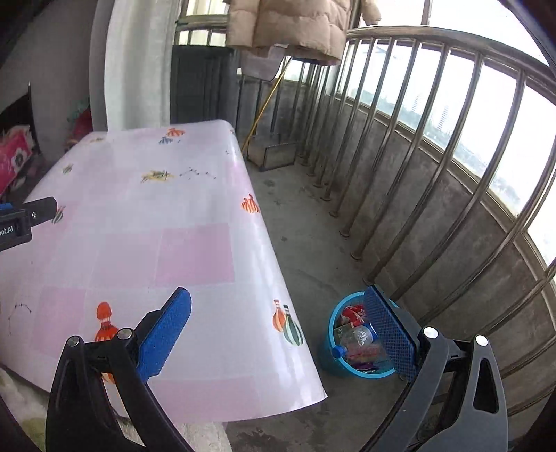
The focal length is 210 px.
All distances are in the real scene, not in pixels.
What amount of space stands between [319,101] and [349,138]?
1.574 ft

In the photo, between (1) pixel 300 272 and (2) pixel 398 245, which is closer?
(2) pixel 398 245

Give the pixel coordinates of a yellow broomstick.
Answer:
[264,104]

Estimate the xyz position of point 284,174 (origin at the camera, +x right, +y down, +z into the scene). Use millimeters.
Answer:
(61, -371, 1419)

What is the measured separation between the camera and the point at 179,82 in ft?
2.71

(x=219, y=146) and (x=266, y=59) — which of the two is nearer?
(x=219, y=146)

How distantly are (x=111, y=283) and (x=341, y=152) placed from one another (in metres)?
1.14

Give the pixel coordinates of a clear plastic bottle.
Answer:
[354, 339]

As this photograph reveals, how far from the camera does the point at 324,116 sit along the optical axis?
125.3cm

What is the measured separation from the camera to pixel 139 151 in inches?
17.40

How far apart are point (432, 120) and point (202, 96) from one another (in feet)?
3.44

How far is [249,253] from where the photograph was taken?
267 mm

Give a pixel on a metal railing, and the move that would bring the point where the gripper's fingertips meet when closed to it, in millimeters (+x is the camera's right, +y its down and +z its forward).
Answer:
(443,163), offset (497, -232, 335)

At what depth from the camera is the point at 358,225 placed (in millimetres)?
1060

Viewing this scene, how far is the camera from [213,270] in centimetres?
23.8

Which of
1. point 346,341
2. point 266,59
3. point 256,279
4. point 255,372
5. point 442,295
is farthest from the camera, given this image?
point 266,59

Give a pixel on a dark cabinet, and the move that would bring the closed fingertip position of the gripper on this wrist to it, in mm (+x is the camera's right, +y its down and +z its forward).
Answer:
(201, 83), offset (-380, -787, 734)

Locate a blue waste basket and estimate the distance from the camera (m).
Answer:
(335, 362), 0.442 m

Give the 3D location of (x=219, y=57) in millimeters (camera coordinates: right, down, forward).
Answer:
(-282, -860, 786)

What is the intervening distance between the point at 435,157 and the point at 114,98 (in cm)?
133.7

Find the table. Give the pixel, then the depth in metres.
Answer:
(146, 216), 0.284 metres

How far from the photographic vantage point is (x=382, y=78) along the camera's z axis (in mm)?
642

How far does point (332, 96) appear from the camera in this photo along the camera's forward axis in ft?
3.60
